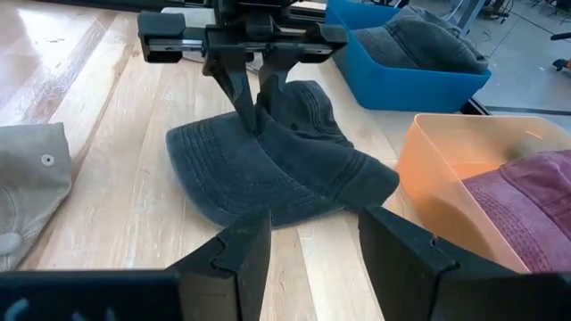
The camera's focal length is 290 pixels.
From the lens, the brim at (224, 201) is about 23.9 cm away.
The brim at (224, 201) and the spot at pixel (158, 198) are 6.0 cm apart.
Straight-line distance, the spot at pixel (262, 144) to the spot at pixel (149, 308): 22.8 cm.
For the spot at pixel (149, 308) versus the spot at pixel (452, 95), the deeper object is the spot at pixel (452, 95).
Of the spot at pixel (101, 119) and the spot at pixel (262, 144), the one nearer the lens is the spot at pixel (262, 144).
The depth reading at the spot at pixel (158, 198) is 24.8 cm.
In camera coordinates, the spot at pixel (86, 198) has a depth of 23.6 cm.
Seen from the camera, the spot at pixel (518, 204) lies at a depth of 24.2 cm.
